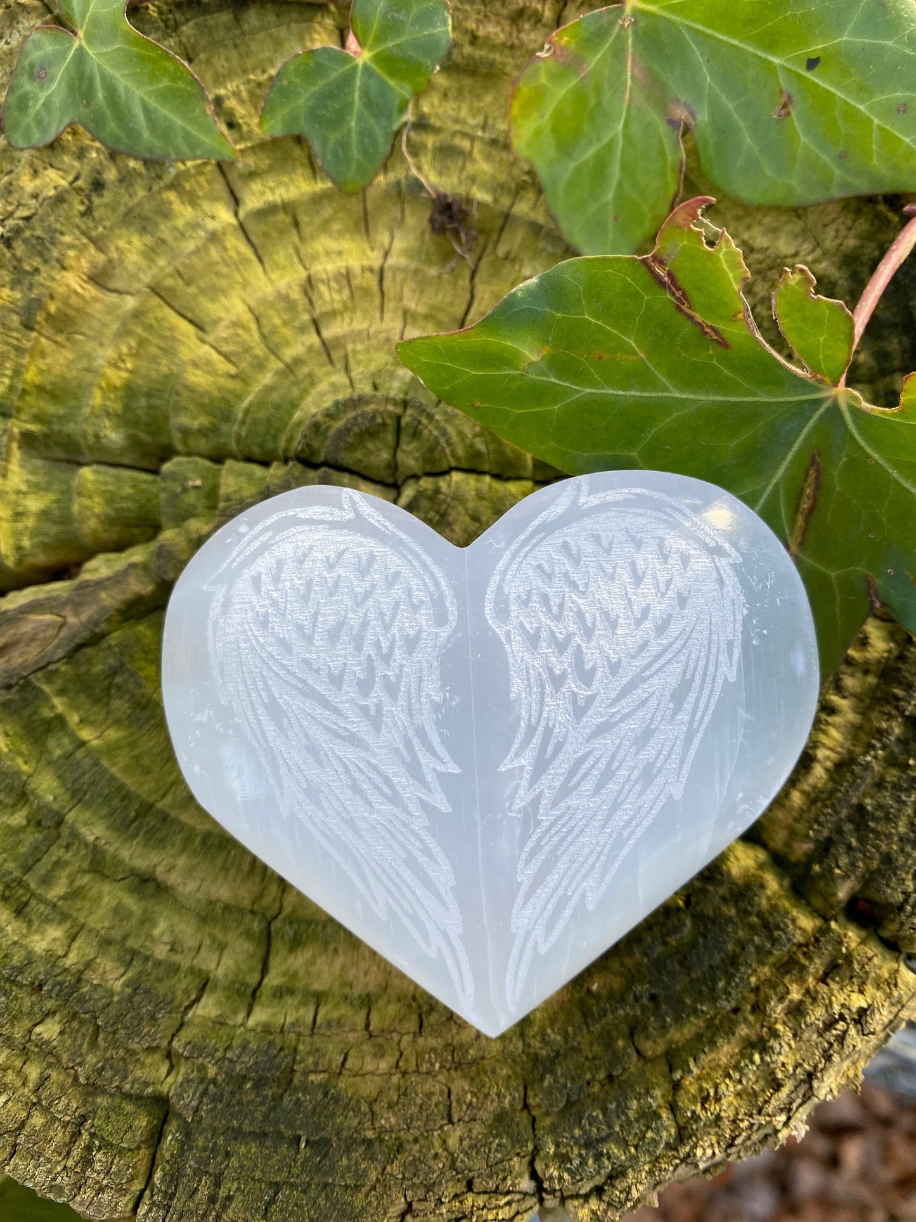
(1) distance camera the selenite crystal heart near 490,716
I need it in centimeters. Leave out the unit.
Solution: 14.8
(2) Width across the selenite crystal heart near 490,716, please. I need it in centimeters. Leave out the unit.
Solution: 8.9
